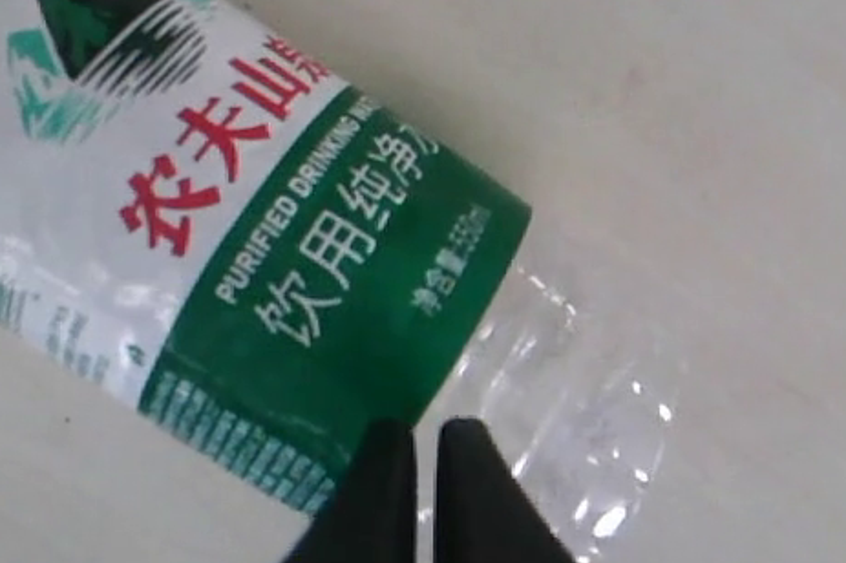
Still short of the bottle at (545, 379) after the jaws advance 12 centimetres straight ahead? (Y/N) N.
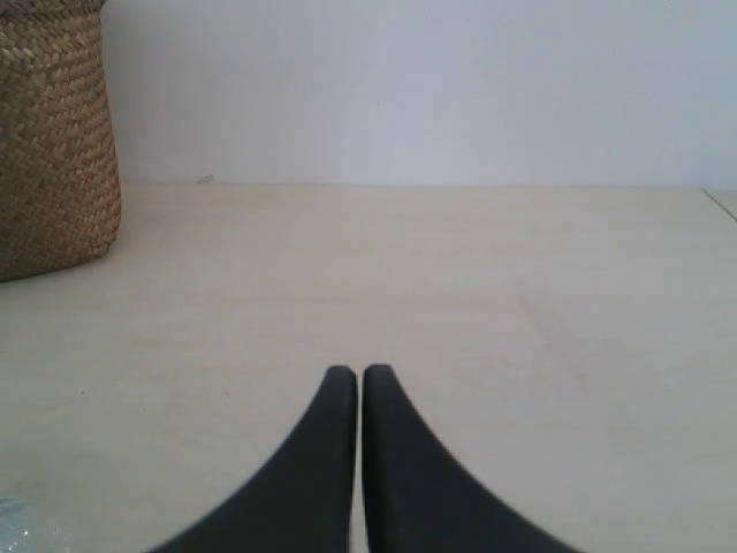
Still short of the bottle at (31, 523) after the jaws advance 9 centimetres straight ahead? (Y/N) Y.
